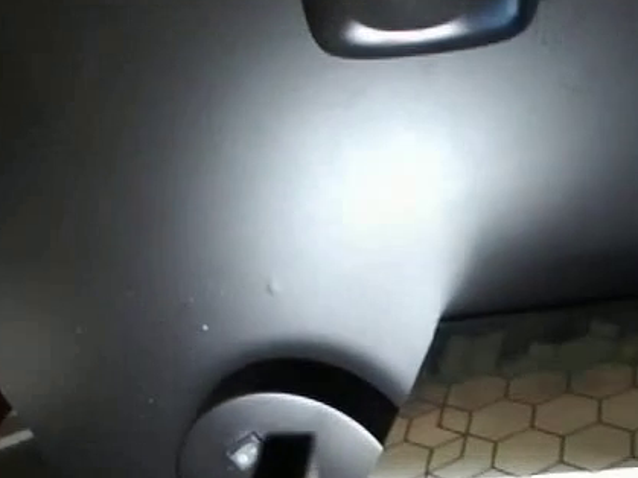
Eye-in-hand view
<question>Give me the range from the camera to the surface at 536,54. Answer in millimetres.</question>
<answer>448</answer>
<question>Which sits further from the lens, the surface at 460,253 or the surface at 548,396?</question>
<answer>surface at 460,253</answer>
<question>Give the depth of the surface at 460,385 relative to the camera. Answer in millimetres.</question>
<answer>444</answer>
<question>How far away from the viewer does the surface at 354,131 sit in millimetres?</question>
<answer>482</answer>
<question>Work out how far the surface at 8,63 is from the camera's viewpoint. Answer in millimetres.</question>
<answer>513</answer>
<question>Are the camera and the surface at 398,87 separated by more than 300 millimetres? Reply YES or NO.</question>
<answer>YES.</answer>
